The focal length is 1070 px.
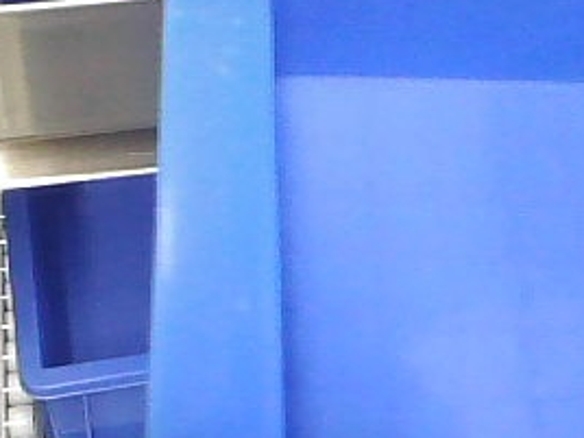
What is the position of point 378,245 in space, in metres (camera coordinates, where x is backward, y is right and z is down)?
(-0.315, 0.025, 0.008)

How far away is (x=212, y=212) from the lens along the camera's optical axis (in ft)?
0.386

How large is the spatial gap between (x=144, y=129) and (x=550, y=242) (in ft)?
0.707

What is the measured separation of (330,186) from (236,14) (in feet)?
0.568

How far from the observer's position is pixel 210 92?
0.131 m

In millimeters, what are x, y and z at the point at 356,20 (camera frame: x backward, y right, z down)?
(-316, 18, -57)

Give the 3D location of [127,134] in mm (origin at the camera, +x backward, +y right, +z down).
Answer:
(-482, -74, -38)

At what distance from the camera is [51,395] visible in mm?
785

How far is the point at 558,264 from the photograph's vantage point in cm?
31.6

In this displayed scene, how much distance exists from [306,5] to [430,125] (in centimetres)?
5.2

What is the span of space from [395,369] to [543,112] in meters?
0.093

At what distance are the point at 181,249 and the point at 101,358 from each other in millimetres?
770

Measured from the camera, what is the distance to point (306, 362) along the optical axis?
293 mm

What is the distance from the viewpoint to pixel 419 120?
328 millimetres

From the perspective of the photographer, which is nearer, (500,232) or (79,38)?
(500,232)

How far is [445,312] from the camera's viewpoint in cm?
30.6

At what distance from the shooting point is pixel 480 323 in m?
0.309

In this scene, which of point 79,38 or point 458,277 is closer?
point 458,277

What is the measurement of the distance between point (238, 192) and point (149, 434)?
2.9cm

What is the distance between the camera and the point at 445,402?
0.292 metres
